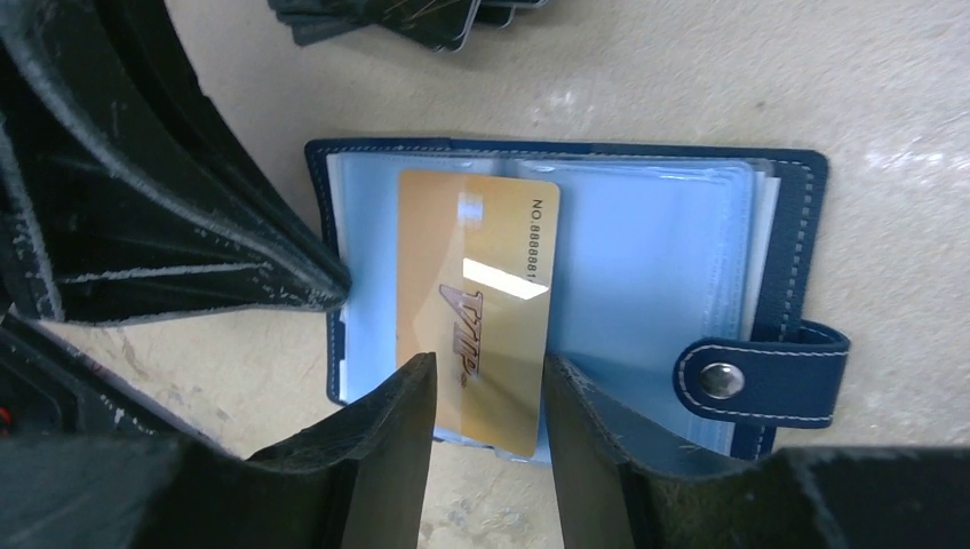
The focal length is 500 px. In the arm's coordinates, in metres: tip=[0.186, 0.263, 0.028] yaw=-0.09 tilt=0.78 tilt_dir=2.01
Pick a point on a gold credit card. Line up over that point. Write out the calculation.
Gold credit card: at (476, 220)
Where the gripper would land: (499, 361)
Error right in the picture ≈ -0.007 m
Error up in the picture ≈ 0.044 m
Picture right, in the arm's axes = (cos(yaw), sin(yaw)) = (cos(-0.09), sin(-0.09)) = (0.996, -0.090)
Picture up, in the arm's axes = (-sin(yaw), cos(yaw)) = (0.090, 0.996)
Move = error right × picture right + error up × picture up = -0.007 × (0.996, -0.090) + 0.044 × (0.090, 0.996) = (-0.003, 0.044) m
Target = tip + move = (0.186, 0.263) + (-0.003, 0.044) = (0.183, 0.307) m
Distance to move = √((-0.003)² + 0.044²) = 0.044 m
Lined up already (within 0.02 m)? 0.044 ≥ 0.02, so no
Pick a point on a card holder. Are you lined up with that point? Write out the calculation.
Card holder: at (789, 363)
Where the gripper would land: (499, 361)
Error right in the picture ≈ 0.079 m
Error up in the picture ≈ 0.009 m
Picture right, in the arm's axes = (cos(yaw), sin(yaw)) = (cos(-0.09), sin(-0.09)) = (0.996, -0.090)
Picture up, in the arm's axes = (-sin(yaw), cos(yaw)) = (0.090, 0.996)
Move = error right × picture right + error up × picture up = 0.079 × (0.996, -0.090) + 0.009 × (0.090, 0.996) = (0.079, 0.002) m
Target = tip + move = (0.186, 0.263) + (0.079, 0.002) = (0.265, 0.265) m
Distance to move = √(0.079² + 0.002²) = 0.079 m
Lined up (within 0.02 m)? 0.079 ≥ 0.02, so no
